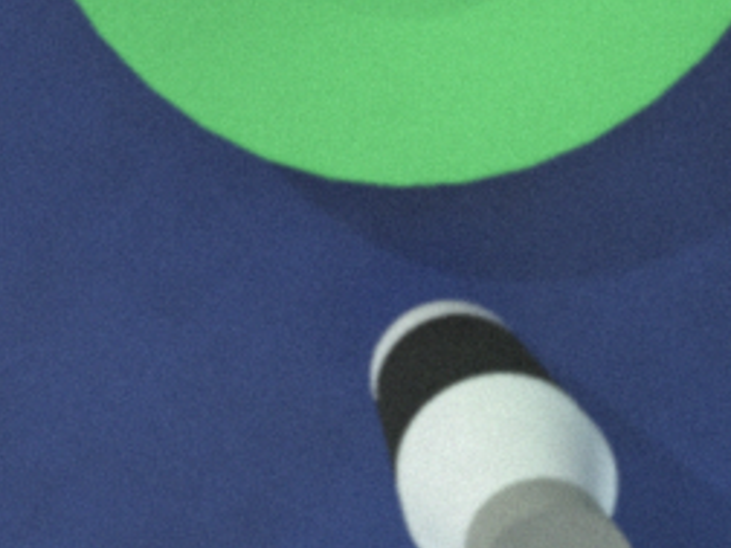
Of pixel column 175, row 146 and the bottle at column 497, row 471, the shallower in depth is the bottle at column 497, row 471.
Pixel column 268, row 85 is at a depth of 247 millimeters.
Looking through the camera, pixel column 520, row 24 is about 257 millimeters away.
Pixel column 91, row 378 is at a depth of 276 millimeters.
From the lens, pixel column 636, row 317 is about 287 millimeters away.
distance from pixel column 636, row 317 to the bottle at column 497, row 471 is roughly 122 millimeters
